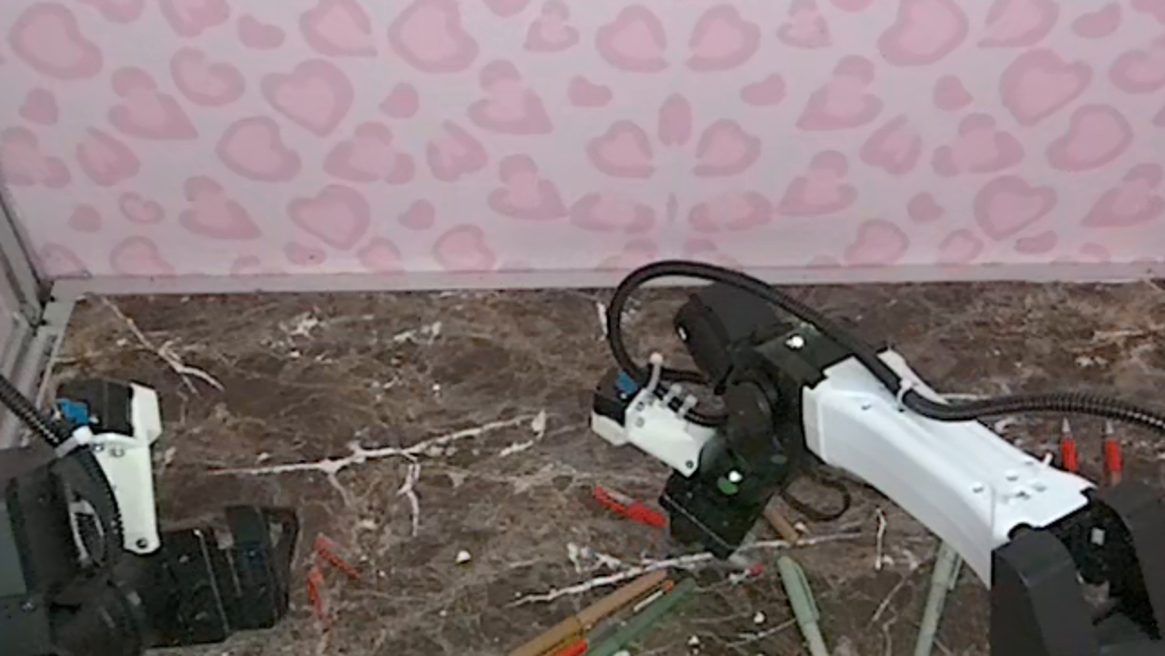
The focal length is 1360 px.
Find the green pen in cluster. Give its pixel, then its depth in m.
(622, 635), 0.995 m
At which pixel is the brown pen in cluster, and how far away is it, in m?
(662, 580), 1.023 m
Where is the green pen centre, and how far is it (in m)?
(796, 578), 1.025 m
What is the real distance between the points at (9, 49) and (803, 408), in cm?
71.2
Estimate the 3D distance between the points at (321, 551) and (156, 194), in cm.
37.6
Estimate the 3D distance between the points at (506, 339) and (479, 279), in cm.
9.7
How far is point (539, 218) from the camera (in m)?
1.22
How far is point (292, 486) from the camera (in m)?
1.10
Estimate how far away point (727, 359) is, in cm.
90.2
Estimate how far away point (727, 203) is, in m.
1.21
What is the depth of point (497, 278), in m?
1.27
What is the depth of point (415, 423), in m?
1.14
